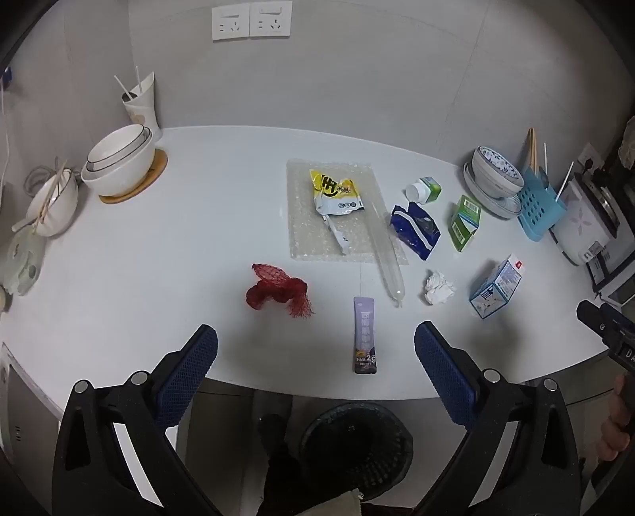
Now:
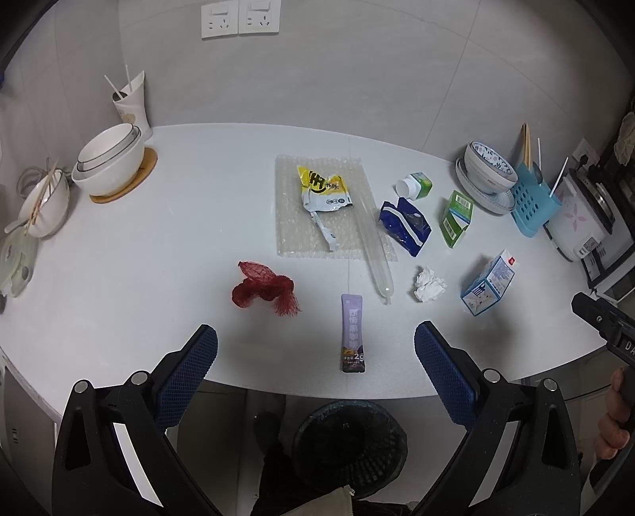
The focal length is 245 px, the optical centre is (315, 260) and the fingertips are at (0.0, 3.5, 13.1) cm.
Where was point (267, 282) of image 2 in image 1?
[281, 284]
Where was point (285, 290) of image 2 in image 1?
[299, 292]
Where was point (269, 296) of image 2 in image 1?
[283, 298]
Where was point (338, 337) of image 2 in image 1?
[350, 339]
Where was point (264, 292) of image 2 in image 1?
[277, 294]
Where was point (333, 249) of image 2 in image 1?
[345, 252]
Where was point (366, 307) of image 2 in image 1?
[378, 310]
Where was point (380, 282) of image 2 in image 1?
[392, 285]
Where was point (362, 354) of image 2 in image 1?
[374, 356]
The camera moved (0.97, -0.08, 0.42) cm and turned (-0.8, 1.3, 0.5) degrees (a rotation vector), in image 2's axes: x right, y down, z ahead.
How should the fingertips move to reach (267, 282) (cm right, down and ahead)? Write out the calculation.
Same point in image 1: (281, 284)
Lens distortion: small
Without the rotation = (281, 284) rotated by (0.8, -1.3, -0.5) degrees = (276, 281)
Shift in x = 276 - 267 = 9 px, too small to triangulate
Depth ≈ 29.9 cm
Right of the camera = (x - centre x) × depth / focal length = (267 - 315) × 29.9 / 245 = -5.9 cm
Down from the camera = (y - centre y) × depth / focal length = (282 - 260) × 29.9 / 245 = 2.7 cm
Offset = (right, down, depth) - fingertips = (-5.9, 2.7, 29.9) - (0.0, 3.5, 13.1) = (-5.9, -0.8, 16.8) cm
If I closed now, would that point be between the fingertips? no
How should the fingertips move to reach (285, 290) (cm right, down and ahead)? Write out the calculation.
Same point in image 1: (299, 292)
Lens distortion: small
Without the rotation = (299, 292) rotated by (0.8, -1.3, -0.5) degrees = (294, 289)
Shift in x = 294 - 285 = 9 px, too small to triangulate
Depth ≈ 30.4 cm
Right of the camera = (x - centre x) × depth / focal length = (285 - 315) × 30.4 / 245 = -3.7 cm
Down from the camera = (y - centre y) × depth / focal length = (290 - 260) × 30.4 / 245 = 3.7 cm
Offset = (right, down, depth) - fingertips = (-3.7, 3.7, 30.4) - (0.0, 3.5, 13.1) = (-3.7, 0.2, 17.3) cm
If I closed now, would that point be between the fingertips? no
